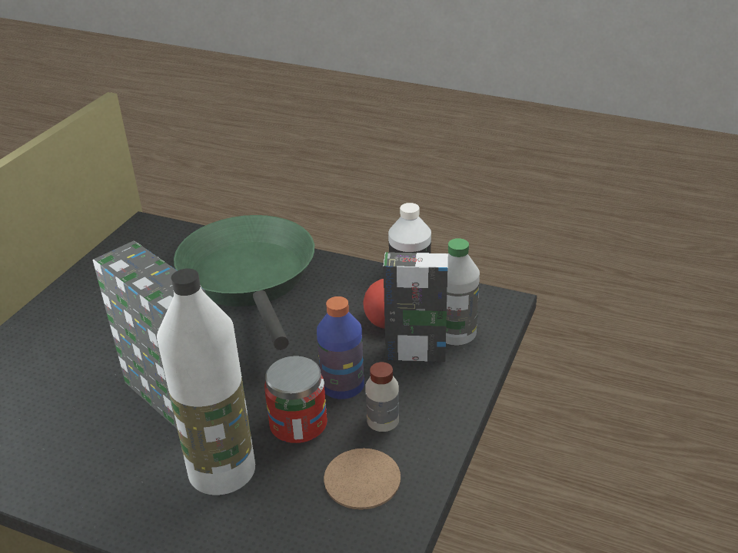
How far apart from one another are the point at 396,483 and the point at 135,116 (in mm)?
3563

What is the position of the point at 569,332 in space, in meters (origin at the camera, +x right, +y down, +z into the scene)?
(0.653, 0.184, 2.790)

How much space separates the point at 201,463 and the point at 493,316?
1.768ft

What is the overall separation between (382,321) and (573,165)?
260.8cm

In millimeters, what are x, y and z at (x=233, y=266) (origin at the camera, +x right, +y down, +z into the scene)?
(-238, -18, 1502)

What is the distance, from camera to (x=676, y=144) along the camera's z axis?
12.594 ft

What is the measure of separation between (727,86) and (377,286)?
3.066 metres

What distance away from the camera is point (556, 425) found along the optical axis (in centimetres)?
245.3

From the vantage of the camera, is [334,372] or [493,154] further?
[493,154]

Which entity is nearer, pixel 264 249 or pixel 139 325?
pixel 139 325

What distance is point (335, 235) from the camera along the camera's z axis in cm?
331.6

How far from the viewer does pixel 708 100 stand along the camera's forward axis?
12.718 feet

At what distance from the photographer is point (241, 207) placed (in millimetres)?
3510

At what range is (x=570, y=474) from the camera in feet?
7.566

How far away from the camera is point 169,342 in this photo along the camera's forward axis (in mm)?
960

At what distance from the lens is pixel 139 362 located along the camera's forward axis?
3.874ft

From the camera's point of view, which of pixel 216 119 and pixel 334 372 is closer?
pixel 334 372

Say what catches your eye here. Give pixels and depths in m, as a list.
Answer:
- box [415, 306]: 1.226 m
